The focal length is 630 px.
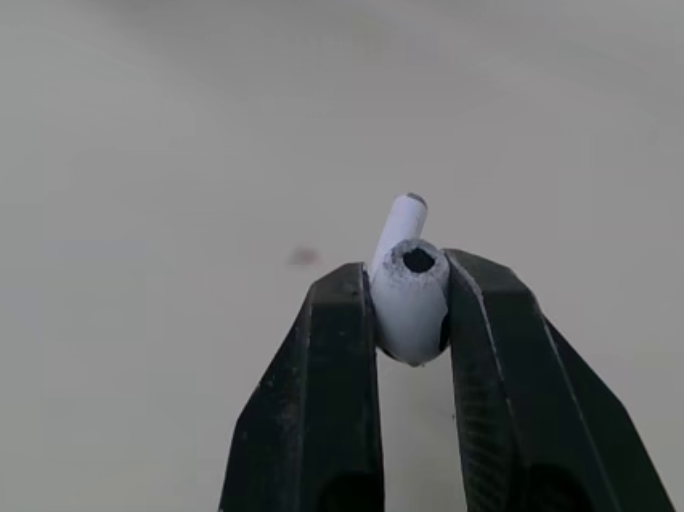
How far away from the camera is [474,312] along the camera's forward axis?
7.8 cm

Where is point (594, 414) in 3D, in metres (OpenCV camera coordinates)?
(0.027, 0.017, 0.066)

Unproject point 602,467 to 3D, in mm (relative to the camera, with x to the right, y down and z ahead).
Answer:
(25, 21, 61)

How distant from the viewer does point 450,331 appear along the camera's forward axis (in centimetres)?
8.9

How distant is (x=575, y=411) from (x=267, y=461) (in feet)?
0.106

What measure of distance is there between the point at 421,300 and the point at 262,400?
0.028m

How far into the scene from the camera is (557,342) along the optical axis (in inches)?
2.86

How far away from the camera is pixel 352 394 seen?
0.067 metres

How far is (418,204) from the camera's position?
0.105 m

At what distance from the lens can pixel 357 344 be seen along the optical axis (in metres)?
0.072

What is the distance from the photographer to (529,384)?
6.7 cm

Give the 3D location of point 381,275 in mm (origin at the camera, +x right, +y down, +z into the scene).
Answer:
(6, 3, 91)

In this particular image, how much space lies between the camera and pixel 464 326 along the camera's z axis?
81mm

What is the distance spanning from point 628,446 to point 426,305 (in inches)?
1.27

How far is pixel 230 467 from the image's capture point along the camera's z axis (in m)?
0.065
